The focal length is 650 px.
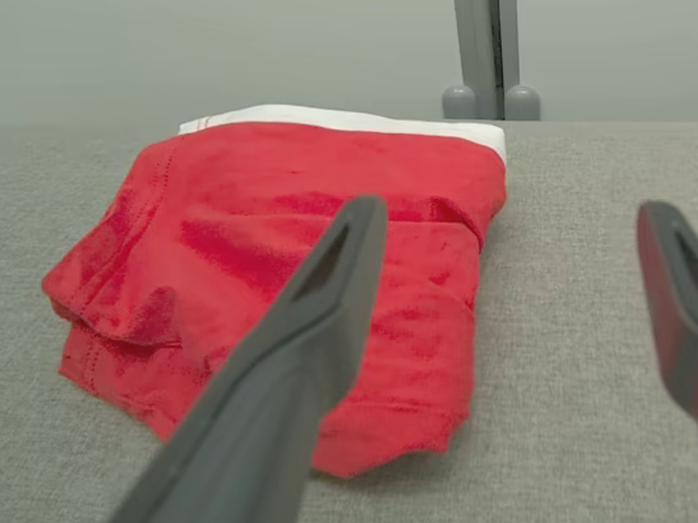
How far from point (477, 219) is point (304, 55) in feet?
1.654

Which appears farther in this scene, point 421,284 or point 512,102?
point 512,102

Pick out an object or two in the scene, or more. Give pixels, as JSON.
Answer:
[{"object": "red garment", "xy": [275, 268]}]

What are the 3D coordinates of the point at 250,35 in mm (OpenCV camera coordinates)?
(-104, -244, 709)

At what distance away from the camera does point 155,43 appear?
757 mm

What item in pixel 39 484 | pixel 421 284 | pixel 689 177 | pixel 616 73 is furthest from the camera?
pixel 616 73

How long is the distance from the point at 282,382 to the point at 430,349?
0.460 ft

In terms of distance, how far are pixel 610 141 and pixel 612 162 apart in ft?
0.090

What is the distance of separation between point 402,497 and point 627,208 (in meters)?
0.169

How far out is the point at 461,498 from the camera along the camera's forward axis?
0.671 feet

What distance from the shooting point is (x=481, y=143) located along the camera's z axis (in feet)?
0.927

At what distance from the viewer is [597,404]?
214mm

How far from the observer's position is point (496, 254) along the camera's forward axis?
281 mm

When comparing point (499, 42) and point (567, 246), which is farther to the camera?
point (499, 42)

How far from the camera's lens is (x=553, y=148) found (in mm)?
350

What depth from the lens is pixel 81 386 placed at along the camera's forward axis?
27.1 centimetres

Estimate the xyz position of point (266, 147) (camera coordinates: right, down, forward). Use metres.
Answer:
(-0.035, -0.051, 0.293)

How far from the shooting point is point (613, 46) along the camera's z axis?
57.2cm
